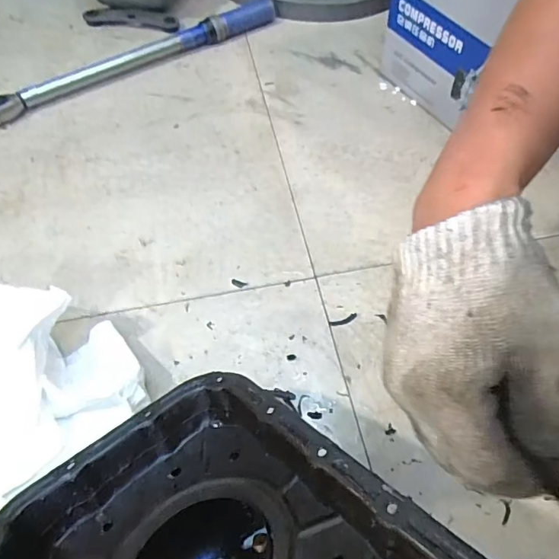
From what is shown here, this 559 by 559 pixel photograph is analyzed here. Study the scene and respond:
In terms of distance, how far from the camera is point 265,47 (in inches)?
33.37

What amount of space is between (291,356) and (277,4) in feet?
2.217

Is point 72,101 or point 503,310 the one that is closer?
point 503,310

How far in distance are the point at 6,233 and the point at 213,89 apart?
367 mm

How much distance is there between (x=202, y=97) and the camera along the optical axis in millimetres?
767

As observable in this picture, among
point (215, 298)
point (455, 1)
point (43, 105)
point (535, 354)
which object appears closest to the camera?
point (535, 354)

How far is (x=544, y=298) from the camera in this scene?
180 mm

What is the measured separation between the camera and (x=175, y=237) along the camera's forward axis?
0.612 metres

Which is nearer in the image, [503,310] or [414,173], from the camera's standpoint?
[503,310]

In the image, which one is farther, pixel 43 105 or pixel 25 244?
pixel 43 105

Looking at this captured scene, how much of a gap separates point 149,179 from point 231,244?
159 millimetres

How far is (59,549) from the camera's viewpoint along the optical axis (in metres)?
0.332

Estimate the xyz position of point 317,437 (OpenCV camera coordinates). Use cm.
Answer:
(2.6, 10.3, 29.7)

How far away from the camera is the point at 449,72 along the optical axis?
2.215ft

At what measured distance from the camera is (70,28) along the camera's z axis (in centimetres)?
88.8

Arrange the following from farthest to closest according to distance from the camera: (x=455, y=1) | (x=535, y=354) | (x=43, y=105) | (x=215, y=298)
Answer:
(x=43, y=105)
(x=455, y=1)
(x=215, y=298)
(x=535, y=354)

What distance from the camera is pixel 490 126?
22.7cm

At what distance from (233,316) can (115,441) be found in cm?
21.9

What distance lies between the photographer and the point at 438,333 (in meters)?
0.188

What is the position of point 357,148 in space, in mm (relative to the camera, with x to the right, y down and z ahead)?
(117, -189, 695)

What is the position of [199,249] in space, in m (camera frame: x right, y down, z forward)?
(-0.095, -0.035, 0.599)

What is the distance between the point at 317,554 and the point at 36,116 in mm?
718

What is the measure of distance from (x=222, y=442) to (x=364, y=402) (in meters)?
0.176
